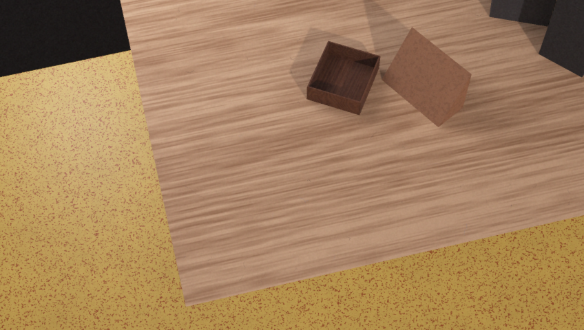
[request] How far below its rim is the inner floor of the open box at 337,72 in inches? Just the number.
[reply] 0.8
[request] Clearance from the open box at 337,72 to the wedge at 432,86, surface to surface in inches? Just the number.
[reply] 0.3
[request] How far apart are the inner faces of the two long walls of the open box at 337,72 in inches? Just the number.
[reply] 2.4
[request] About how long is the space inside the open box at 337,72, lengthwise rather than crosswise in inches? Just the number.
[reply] 2.7
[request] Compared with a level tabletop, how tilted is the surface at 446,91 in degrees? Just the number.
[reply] 57
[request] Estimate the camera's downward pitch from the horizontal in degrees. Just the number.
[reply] 57
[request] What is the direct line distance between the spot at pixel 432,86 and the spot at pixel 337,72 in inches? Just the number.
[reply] 4.5
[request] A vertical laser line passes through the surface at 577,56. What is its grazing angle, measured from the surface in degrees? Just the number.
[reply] 0
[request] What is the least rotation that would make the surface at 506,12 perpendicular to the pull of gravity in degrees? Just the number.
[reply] 90
